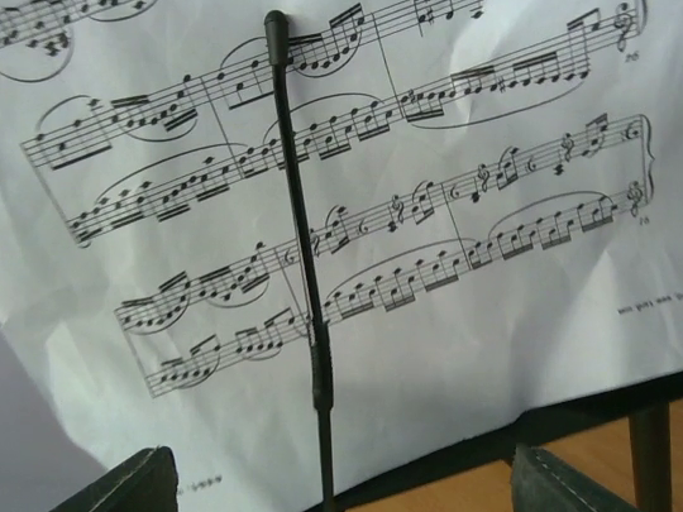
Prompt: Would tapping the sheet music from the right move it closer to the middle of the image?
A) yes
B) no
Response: A)

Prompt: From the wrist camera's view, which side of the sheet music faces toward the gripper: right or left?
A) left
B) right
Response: A)

